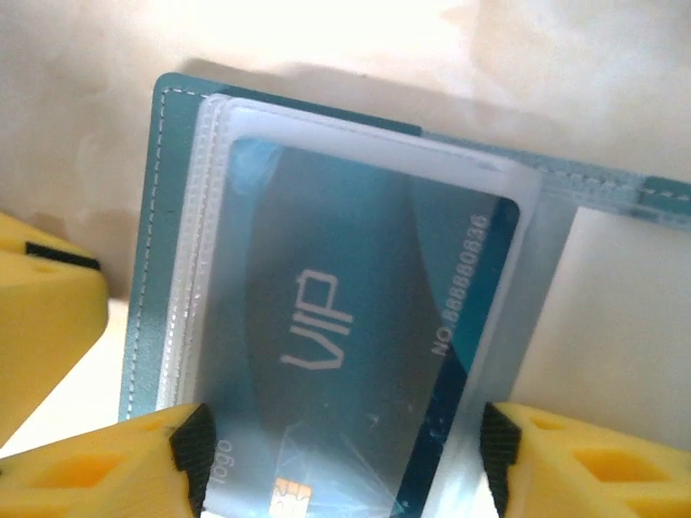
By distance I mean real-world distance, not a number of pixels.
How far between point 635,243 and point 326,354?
6.8 cm

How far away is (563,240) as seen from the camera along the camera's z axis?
90 mm

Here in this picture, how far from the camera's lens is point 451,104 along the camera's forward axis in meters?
0.089

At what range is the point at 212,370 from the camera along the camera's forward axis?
0.089 meters

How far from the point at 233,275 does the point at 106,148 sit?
5.1 centimetres

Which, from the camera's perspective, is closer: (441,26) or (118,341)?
(441,26)

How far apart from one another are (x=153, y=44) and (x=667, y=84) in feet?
0.358

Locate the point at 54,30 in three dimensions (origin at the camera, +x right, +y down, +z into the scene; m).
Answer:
(-0.069, -0.055, 0.099)

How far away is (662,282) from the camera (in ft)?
0.290

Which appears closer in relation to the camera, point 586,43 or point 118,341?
point 586,43

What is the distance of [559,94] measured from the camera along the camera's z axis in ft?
0.280

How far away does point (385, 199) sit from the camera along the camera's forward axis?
0.247 feet

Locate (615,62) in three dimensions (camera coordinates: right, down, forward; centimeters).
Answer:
(5.3, -4.0, 8.3)

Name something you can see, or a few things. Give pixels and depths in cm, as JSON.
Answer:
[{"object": "blue card", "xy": [346, 325], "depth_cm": 8.1}]

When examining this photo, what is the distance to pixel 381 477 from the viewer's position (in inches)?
3.45

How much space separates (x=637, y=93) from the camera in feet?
0.273

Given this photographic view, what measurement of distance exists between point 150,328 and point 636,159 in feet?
0.359
